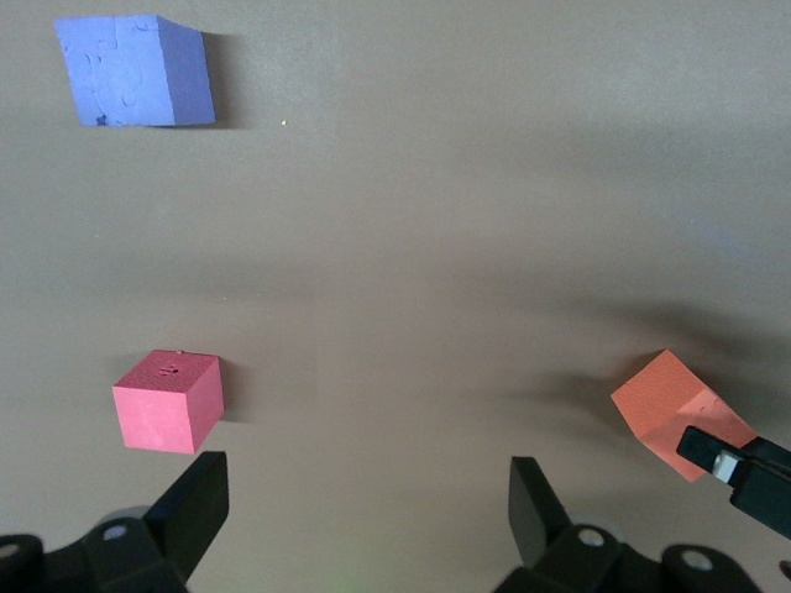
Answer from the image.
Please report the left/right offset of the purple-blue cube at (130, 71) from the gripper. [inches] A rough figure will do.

6 to the left

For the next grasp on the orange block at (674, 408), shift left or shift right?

right

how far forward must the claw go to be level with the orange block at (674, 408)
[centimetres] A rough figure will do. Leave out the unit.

17

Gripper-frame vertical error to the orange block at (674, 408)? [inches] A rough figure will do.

1 down

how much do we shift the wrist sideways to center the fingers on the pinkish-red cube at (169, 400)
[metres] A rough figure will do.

0.17 to the left

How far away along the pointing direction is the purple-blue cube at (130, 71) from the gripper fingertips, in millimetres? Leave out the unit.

133

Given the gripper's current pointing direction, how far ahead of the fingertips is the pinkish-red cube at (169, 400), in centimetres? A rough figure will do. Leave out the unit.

20

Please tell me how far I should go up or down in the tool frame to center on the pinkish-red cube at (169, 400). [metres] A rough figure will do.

0.03 down

